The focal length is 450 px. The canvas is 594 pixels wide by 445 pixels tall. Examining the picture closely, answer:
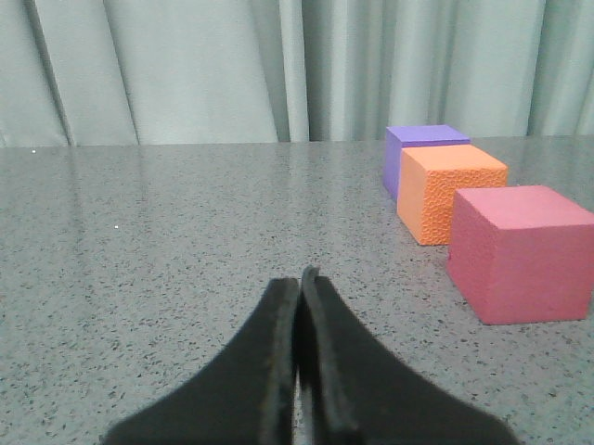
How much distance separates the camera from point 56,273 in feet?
1.042

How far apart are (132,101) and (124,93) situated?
16 millimetres

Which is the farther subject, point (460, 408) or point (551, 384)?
point (551, 384)

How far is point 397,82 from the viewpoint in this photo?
631 millimetres

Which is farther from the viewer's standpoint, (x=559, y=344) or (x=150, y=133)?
(x=150, y=133)

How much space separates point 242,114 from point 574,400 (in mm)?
515

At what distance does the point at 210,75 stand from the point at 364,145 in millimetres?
228

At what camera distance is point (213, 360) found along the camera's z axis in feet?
0.254

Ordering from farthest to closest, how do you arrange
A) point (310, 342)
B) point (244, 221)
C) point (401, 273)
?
point (244, 221) → point (401, 273) → point (310, 342)

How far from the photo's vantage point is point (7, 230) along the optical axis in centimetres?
38.8

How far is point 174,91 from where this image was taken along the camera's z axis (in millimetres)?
623

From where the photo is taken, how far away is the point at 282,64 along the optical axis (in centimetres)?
63.5

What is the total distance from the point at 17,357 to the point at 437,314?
0.747ft

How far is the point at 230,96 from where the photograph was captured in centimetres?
62.0

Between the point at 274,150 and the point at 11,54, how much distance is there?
1.168 ft

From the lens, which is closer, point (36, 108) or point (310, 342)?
point (310, 342)

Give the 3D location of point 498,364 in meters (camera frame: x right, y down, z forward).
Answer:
(0.098, 0.080, 0.224)

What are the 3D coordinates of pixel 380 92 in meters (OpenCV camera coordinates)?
(0.120, -0.158, 0.656)

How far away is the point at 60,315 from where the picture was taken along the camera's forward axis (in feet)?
0.889

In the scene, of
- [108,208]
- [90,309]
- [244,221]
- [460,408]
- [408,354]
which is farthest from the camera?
[108,208]

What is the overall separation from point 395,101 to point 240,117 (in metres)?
0.218

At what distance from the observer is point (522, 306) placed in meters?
0.249

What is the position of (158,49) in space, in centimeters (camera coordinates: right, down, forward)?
(-18.5, -20.2, 60.6)
